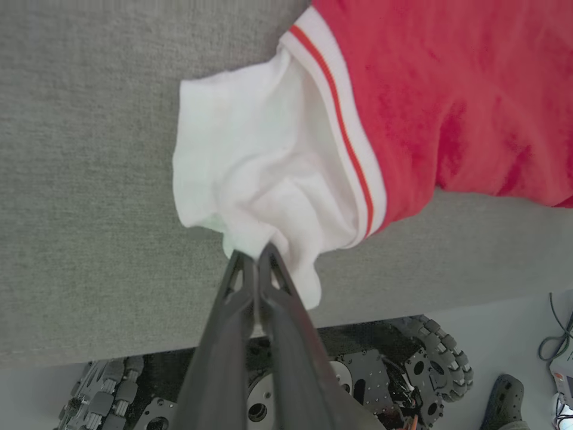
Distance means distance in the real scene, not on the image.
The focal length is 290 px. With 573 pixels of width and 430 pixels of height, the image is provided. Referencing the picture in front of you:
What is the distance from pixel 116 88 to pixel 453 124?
6.38 inches

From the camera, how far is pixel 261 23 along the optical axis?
0.382 ft

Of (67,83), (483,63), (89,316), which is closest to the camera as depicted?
(67,83)

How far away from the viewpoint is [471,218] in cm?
22.2

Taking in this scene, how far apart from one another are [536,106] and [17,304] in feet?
0.99

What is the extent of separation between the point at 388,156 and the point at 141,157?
109 millimetres

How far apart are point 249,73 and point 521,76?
0.18 m

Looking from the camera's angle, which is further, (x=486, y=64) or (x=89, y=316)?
(x=486, y=64)

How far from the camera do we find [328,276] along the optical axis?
0.606 ft

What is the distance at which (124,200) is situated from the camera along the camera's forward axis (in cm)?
11.5

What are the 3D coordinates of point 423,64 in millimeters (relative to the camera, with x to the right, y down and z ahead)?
(68, -75, 149)

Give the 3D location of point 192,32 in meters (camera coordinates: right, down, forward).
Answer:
(-0.036, -0.071, 0.108)

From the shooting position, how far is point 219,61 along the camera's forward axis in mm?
114

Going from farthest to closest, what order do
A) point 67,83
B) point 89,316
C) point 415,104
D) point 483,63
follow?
point 483,63
point 415,104
point 89,316
point 67,83

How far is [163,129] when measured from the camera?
0.371 feet

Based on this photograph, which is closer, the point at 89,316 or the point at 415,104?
the point at 89,316

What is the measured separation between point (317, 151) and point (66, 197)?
0.340 feet

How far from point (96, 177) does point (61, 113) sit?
2.6 cm

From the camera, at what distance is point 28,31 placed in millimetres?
88

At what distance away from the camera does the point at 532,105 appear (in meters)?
0.19

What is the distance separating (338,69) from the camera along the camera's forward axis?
0.12 m

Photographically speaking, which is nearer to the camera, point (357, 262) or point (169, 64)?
point (169, 64)

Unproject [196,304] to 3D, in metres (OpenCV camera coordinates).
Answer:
(-0.045, 0.045, 0.144)
